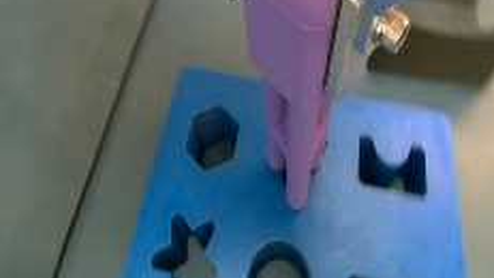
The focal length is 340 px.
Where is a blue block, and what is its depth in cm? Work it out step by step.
Position in the image: (398, 253)
Edges: (142, 215), (458, 215)
Apparent span = 458 - 142 = 316 px
Actual span ≈ 22.8 cm
Depth = focal length · actual span / apparent span = 340 · 22.8 / 316 = 24.5 cm
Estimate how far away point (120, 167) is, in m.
0.31
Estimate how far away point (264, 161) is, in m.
0.26
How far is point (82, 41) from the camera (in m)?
0.31
